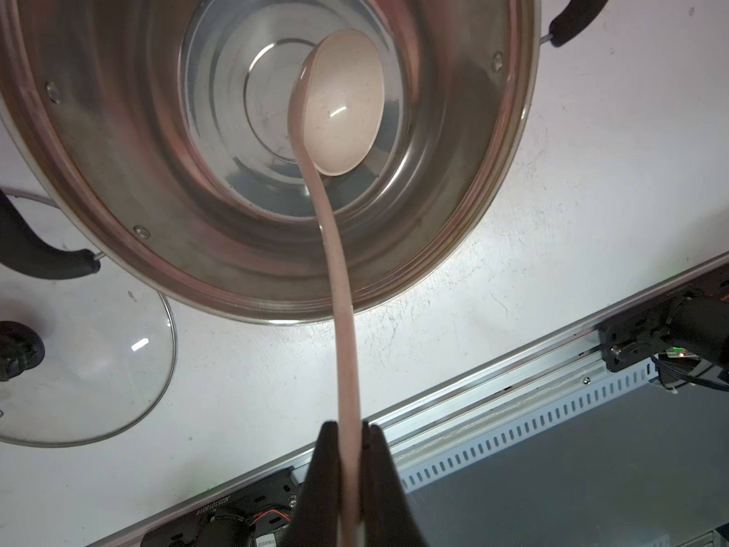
So which is further, the pot at (x=105, y=180) or pixel (x=157, y=73)? Pixel (x=157, y=73).
How far do you reckon the spoon at (x=344, y=109) is from pixel (x=624, y=460) in metres? 0.591m.
Which one's further back, pixel (x=115, y=235) or pixel (x=455, y=76)? Pixel (x=455, y=76).
which of pixel (x=624, y=460) and pixel (x=382, y=286) does the camera see from farther away Pixel (x=624, y=460).
So how far away from us is the spoon at (x=344, y=109) in this picture in metres? 0.219m.
Depth reading at pixel (x=391, y=265) in metres? 0.217m.
Distance of pixel (x=394, y=248) from the lens in metres? 0.228m.
